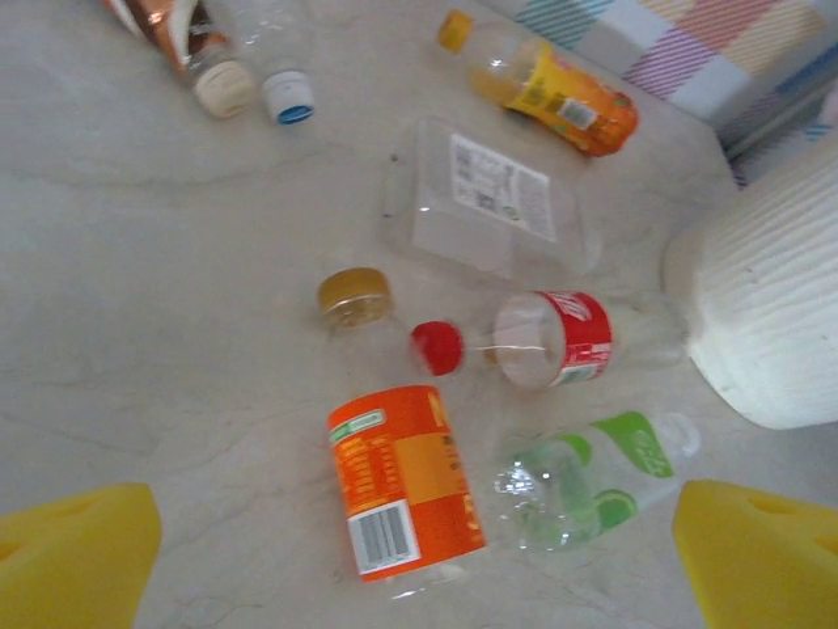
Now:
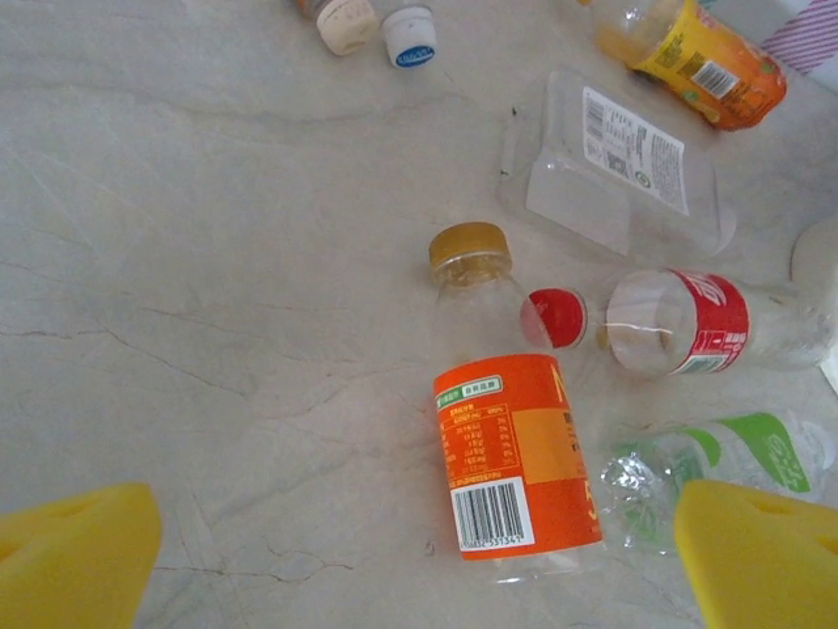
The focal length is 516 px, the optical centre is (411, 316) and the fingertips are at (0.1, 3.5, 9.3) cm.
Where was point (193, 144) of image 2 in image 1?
[76, 217]
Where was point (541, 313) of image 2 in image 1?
[423, 346]
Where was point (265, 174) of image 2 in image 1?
[153, 239]
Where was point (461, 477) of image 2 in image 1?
[355, 506]
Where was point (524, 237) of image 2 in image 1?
[412, 273]
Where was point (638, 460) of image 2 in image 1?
[522, 468]
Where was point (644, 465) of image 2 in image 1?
[528, 472]
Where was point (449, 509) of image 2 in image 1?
[349, 536]
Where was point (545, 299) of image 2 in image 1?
[426, 332]
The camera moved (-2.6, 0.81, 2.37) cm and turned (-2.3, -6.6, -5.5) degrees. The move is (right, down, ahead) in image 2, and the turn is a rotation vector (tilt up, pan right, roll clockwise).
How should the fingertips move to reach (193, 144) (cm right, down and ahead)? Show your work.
In image 1: (76, 217)
Lens distortion: small
Corrected for the turn = (76, 217) rotated by (2.3, 6.6, 5.5) degrees = (163, 175)
Parallax in y = 175 - 144 = 31 px
Pixels from centre = 175 - 316 = -141 px
Depth = (focal length * move down - pixels from centre * move ahead) / parallax = (516 * 0.81 - (-141) * 2.37) / 31 = (417.96 - (-334.17)) / 31 = 752.13 / 31 = 24.3 cm
Right of the camera = (x - centre x) * depth / focal length = (193 - 411) * 24.3 / 516 = -10.3 cm
Down from the camera = (y - centre y) * depth / focal length = (144 - 316) * 24.3 / 516 = -8.1 cm
Offset = (right, down, depth) - fingertips = (-10.3, -8.1, 24.3) - (0.1, 3.5, 9.3) = (-10.4, -11.6, 15.0) cm
If I closed now, would that point be between the fingertips? no
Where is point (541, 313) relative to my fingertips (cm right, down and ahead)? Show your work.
In image 1: (423, 346)
Lens distortion: small
Corrected for the turn = (423, 346) rotated by (2.3, 6.6, 5.5) degrees = (481, 329)
Parallax in x = 481 - 541 = -60 px
Pixels from centre = 481 - 411 = 70 px
Depth = (focal length * move right - pixels from centre * move ahead) / parallax = (516 * (-2.6) - 70 * 2.37) / (-60) = (-1341.6 - 165.9) / (-60) = -1507.5 / (-60) = 25.1 cm
Right of the camera = (x - centre x) * depth / focal length = (541 - 411) * 25.1 / 516 = 6.3 cm
Down from the camera = (y - centre y) * depth / focal length = (313 - 316) * 25.1 / 516 = -0.1 cm
Offset = (right, down, depth) - fingertips = (6.3, -0.1, 25.1) - (0.1, 3.5, 9.3) = (6.2, -3.6, 15.8) cm
If I closed now, would that point be between the fingertips? no
